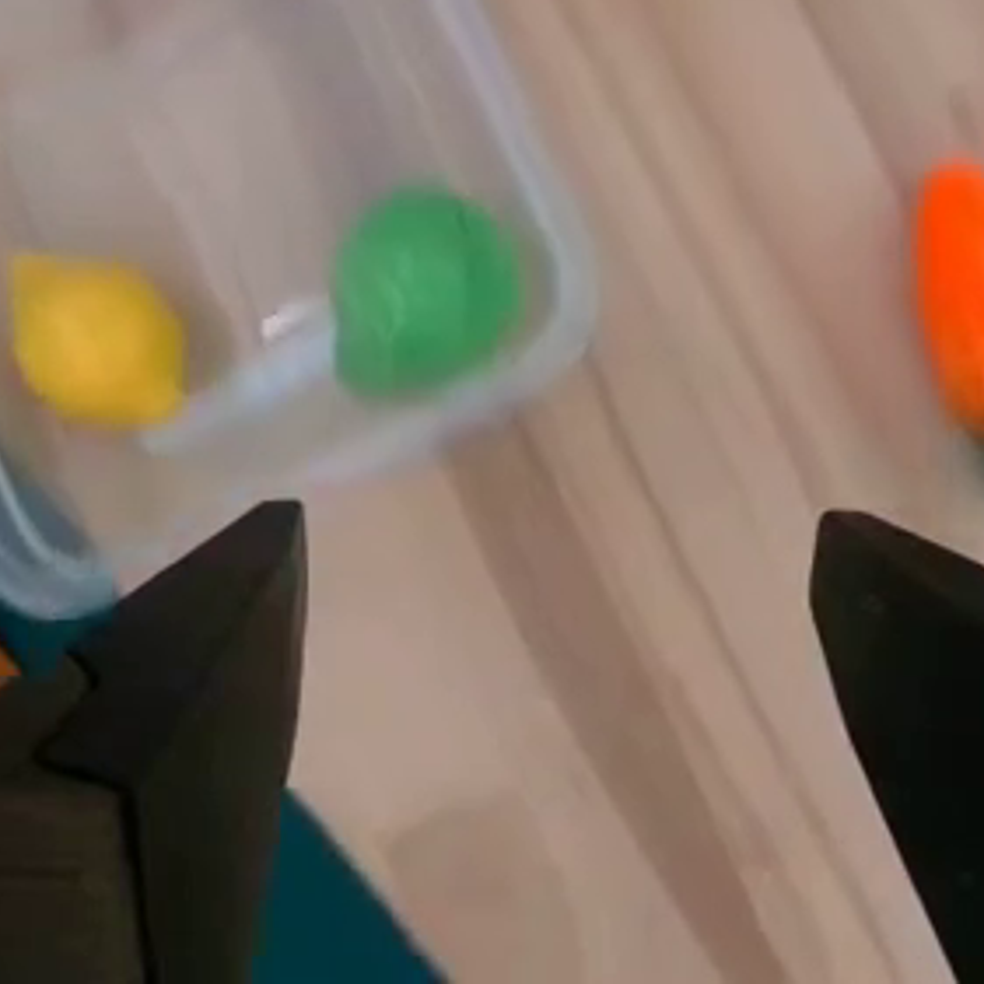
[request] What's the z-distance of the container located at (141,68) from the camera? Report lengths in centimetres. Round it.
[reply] 34 cm.
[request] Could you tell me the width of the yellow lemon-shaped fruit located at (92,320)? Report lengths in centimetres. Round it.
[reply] 4 cm.
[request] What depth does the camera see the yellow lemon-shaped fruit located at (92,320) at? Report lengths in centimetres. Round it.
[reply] 30 cm.
